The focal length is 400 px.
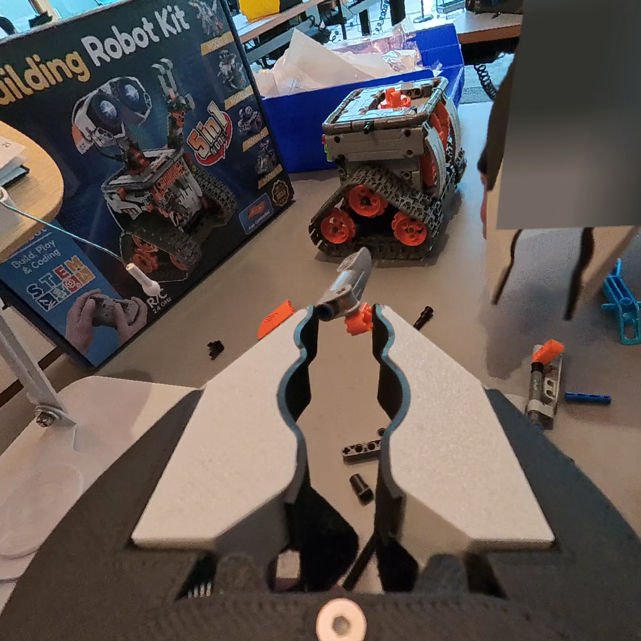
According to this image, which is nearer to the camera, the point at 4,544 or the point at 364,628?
the point at 364,628

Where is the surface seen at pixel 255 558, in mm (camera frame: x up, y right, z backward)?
(-42, -11, -68)

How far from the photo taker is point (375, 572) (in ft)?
0.633

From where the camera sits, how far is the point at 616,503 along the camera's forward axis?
0.185 meters

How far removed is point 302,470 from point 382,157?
33.3 cm

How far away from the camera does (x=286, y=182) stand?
0.520 meters

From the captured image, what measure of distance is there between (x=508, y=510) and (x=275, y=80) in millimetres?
574

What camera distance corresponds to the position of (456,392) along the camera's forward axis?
0.297 ft

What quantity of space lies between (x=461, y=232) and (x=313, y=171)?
0.281 meters

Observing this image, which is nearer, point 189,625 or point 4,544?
point 189,625

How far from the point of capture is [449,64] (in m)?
0.600

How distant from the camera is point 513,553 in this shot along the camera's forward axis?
0.057 metres

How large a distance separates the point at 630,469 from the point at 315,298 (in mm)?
267

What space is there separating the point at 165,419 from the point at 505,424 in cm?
7.3

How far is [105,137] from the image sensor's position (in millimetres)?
353

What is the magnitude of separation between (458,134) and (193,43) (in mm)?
263

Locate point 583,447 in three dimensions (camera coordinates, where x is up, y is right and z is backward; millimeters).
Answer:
(-72, 149, -210)

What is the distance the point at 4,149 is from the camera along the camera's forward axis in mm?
242

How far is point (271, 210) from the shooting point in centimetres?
50.9

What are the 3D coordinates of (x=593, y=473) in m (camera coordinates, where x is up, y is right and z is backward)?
(-0.083, 0.147, -0.198)
